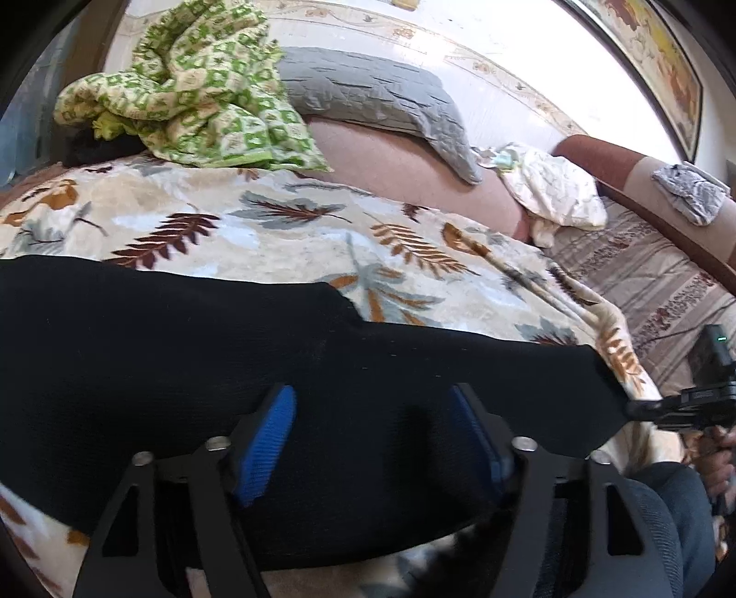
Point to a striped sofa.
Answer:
[644, 275]

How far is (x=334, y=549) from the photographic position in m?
0.075

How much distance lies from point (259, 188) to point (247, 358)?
14.26 inches

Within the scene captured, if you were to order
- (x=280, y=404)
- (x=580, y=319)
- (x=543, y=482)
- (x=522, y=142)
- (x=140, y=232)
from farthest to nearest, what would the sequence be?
(x=522, y=142) > (x=580, y=319) > (x=140, y=232) > (x=280, y=404) > (x=543, y=482)

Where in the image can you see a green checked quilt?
[193,92]

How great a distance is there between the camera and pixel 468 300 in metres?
0.307

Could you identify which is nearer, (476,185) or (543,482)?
(543,482)

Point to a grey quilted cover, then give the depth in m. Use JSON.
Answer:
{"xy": [368, 96], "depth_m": 0.537}

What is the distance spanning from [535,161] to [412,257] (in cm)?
72.2

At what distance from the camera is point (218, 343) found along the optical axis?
0.123m

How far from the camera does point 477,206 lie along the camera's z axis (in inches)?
29.80

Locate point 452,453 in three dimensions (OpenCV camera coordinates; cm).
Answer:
(3.6, 6.3, 11.3)

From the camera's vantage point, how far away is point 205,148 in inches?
16.36

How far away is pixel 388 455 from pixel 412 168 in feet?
2.372

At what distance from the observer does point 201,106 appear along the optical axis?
1.226 feet

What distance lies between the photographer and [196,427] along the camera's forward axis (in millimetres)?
92

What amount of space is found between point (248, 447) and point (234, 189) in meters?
0.398

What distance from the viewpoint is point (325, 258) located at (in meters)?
0.263

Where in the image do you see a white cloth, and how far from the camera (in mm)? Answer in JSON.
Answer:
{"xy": [552, 197], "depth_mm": 686}

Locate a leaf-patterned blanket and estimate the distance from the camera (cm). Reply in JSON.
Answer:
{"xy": [275, 229], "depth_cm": 28.8}

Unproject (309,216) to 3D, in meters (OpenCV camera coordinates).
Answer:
(-0.082, -0.122, 0.345)

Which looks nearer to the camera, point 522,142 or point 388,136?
point 388,136
